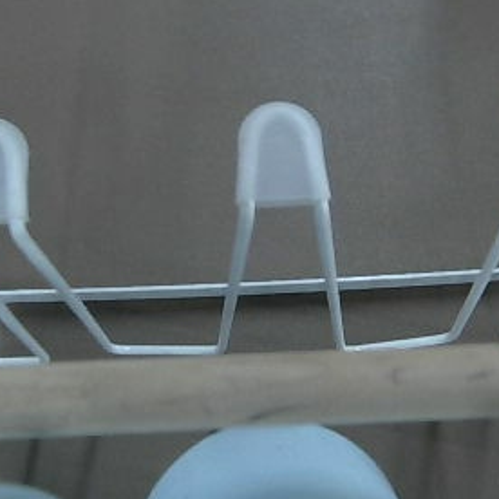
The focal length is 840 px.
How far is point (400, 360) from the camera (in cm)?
15.3
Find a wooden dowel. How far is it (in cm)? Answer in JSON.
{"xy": [225, 382], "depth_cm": 15.1}
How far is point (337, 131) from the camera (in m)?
0.36
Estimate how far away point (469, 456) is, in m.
0.31
